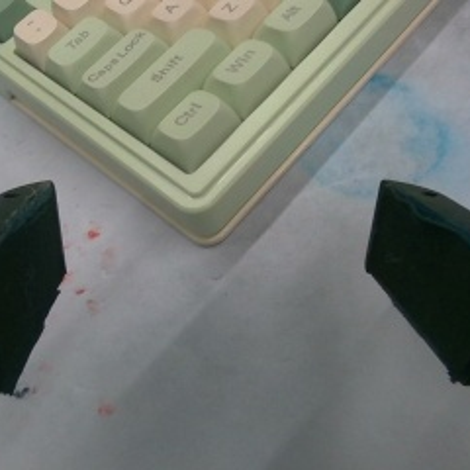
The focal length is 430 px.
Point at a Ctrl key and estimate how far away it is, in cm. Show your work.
Pixel: (200, 122)
Endpoints: (167, 158), (221, 101)
Size in pixels = √((221 − 167)² + (158 − 101)²) = 79 px
True size ≈ 2.2 cm
Depth = focal length × true size / size in pixels = 430 × 2.2 / 79 = 12.0 cm
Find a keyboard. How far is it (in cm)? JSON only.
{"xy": [188, 91], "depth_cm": 13.1}
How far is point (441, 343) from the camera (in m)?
0.08
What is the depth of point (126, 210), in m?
0.15
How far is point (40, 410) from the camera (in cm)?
12.5
